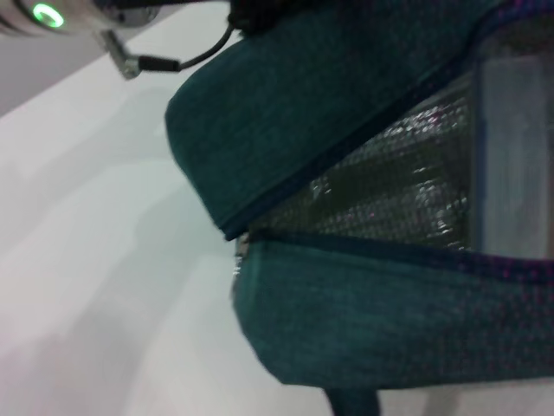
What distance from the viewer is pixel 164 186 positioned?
46.7 centimetres

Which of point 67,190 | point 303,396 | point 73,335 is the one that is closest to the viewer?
point 303,396

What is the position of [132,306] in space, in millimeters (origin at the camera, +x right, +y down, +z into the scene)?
(-114, 73, 397)

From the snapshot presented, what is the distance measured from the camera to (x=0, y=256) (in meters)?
0.477

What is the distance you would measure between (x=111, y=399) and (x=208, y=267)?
11.0 centimetres

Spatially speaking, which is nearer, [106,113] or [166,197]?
[166,197]

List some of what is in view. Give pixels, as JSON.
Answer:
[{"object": "bag", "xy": [363, 320]}]

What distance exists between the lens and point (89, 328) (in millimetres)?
397

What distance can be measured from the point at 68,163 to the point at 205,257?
220mm

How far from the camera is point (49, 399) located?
1.212 ft

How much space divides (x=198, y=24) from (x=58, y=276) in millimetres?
340

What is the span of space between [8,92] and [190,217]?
36.3 cm

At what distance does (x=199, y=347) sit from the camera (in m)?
0.356

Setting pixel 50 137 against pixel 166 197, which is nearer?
pixel 166 197

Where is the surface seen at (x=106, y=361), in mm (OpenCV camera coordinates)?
(-125, 108, 374)

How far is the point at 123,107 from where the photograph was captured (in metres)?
0.563

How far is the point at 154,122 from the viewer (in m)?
0.530

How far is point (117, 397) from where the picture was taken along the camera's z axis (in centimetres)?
35.4
